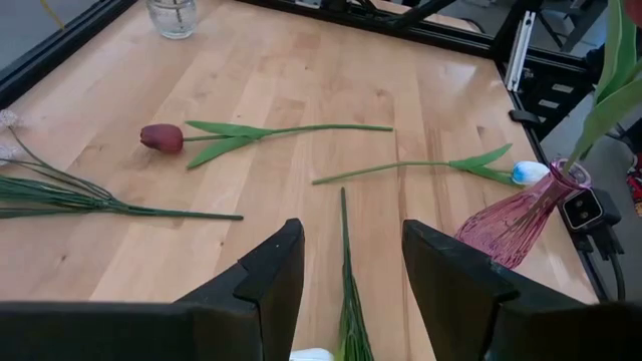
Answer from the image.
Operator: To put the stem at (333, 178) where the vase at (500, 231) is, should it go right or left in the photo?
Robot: Right.
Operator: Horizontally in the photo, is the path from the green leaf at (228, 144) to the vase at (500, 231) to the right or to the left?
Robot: Right.
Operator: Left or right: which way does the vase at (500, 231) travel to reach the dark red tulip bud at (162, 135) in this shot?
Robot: Left.
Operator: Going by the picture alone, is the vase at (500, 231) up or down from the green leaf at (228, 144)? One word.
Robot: Down.
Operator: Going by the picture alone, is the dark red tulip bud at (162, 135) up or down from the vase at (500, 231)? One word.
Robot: Up.
